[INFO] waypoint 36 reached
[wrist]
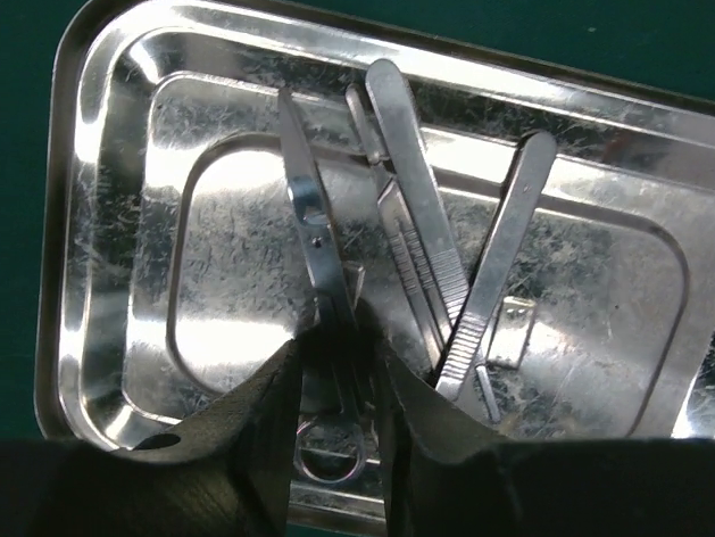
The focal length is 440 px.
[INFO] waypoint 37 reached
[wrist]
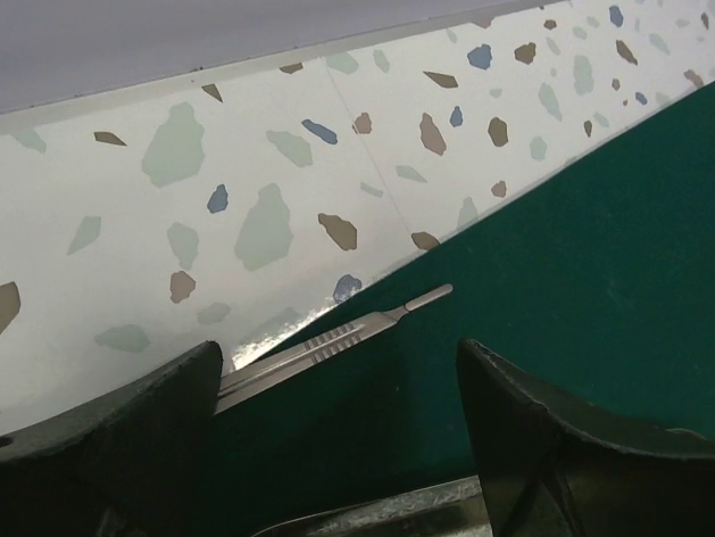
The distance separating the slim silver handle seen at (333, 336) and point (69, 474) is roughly 4.1 inches.
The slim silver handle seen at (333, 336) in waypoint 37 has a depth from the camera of 6.6 inches.
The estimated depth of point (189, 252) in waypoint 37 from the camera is 6.2 inches.
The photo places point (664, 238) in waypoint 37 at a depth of 9.6 inches.
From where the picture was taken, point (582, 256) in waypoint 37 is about 8.6 inches away.
